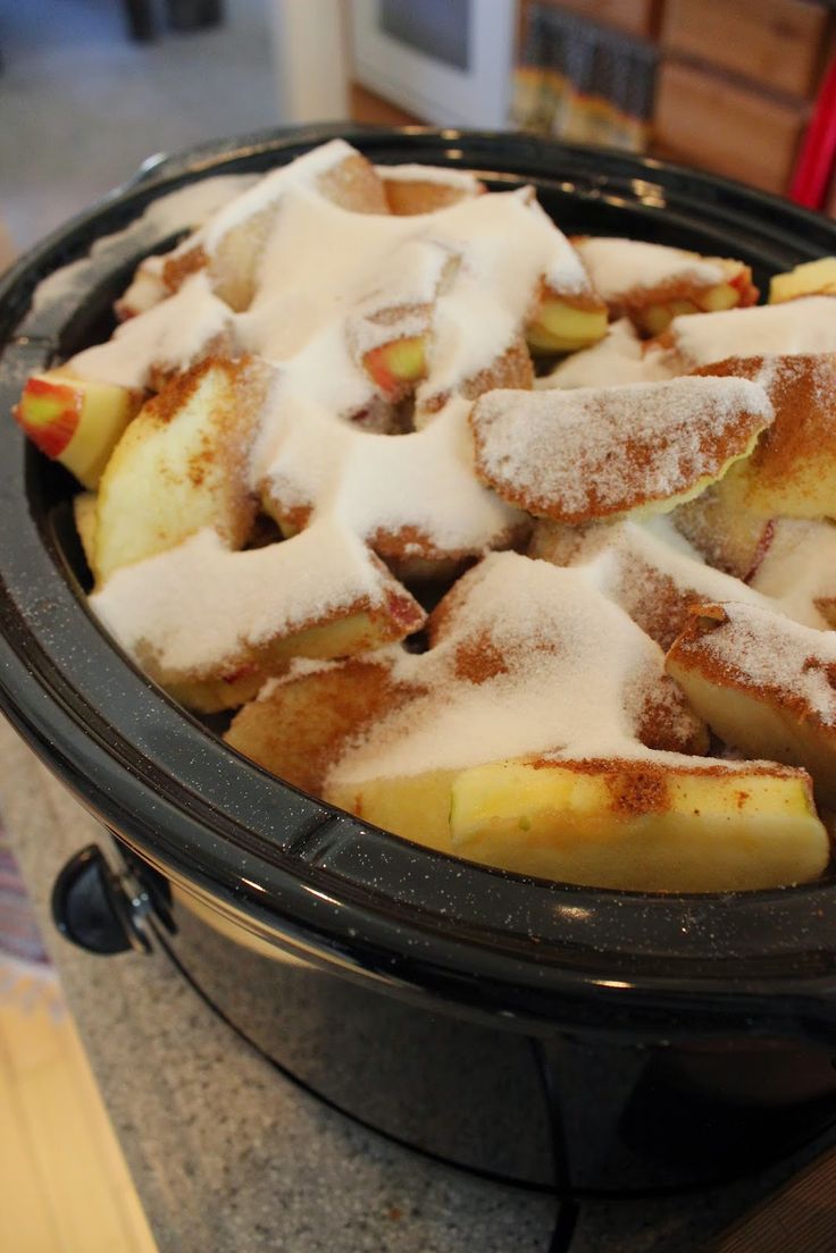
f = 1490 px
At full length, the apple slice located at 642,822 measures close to 7 cm.
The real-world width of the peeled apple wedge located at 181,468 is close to 3 cm.
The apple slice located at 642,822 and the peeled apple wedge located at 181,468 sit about 14 cm from each other.
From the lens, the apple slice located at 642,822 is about 27 cm away.
